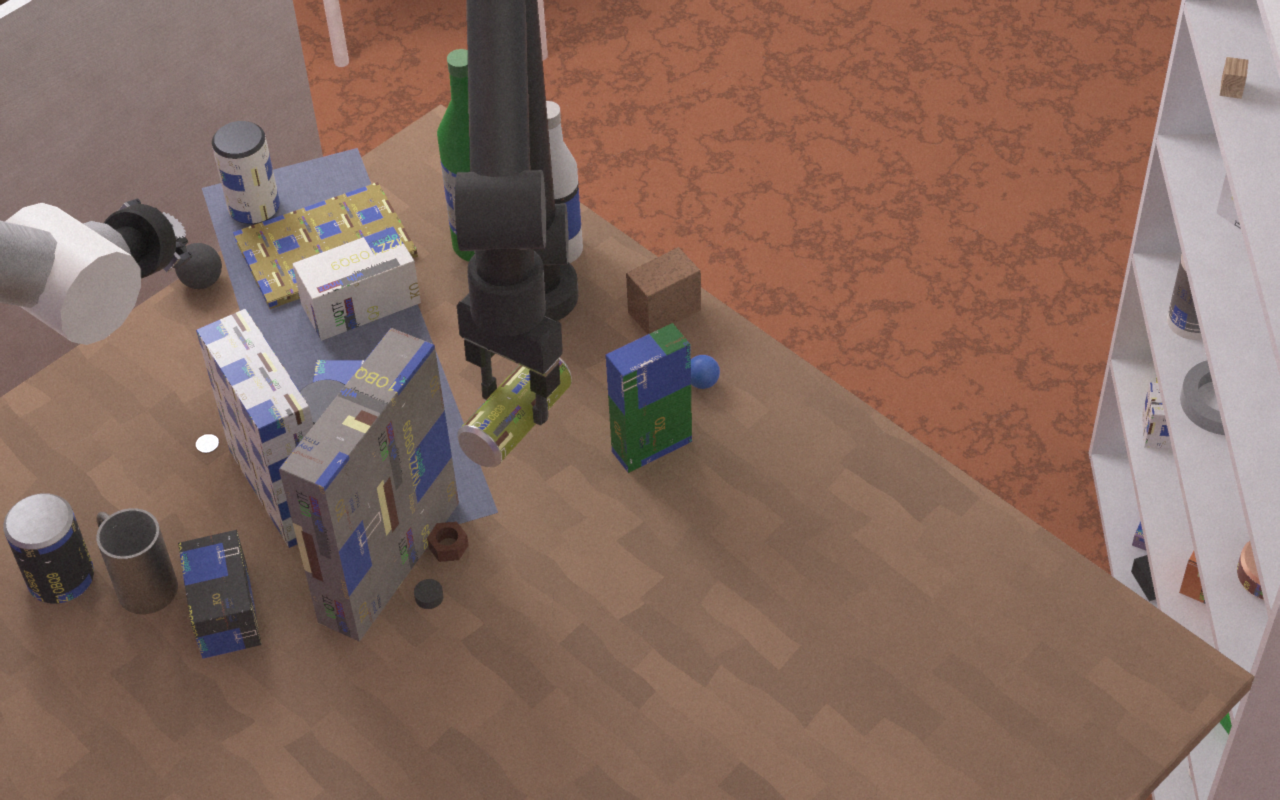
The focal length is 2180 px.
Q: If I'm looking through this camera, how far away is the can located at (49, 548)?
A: Roughly 7.6 feet
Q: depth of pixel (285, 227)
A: Roughly 9.0 feet
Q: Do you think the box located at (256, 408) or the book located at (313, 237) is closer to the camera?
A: The box
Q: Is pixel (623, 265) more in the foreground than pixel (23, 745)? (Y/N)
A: N
